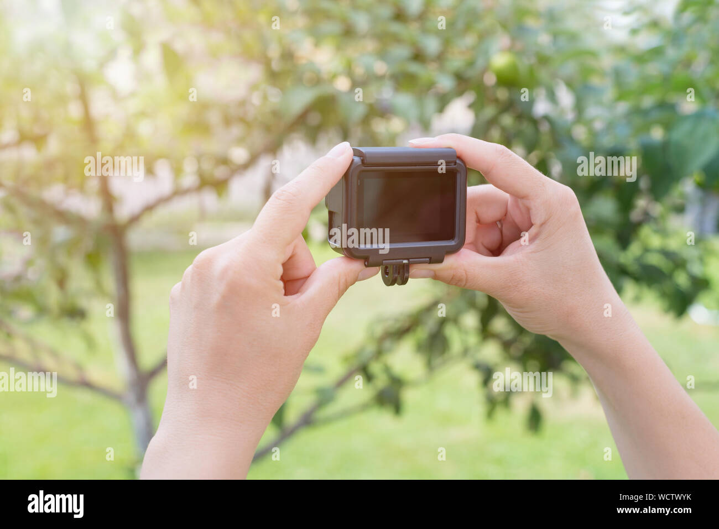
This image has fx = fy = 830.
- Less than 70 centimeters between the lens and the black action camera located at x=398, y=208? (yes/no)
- Yes
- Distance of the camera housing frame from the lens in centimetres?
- 44.8 centimeters from the camera.
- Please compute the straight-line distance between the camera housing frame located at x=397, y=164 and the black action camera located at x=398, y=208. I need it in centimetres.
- approx 2.6 centimeters
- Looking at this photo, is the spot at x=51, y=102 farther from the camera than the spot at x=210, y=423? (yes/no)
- Yes
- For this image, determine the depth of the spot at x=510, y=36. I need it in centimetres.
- Approximately 65.7 centimeters.
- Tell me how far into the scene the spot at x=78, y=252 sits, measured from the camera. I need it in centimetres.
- I'd say 67.9 centimeters.
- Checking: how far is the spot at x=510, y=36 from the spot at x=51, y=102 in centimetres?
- 37.2 centimeters
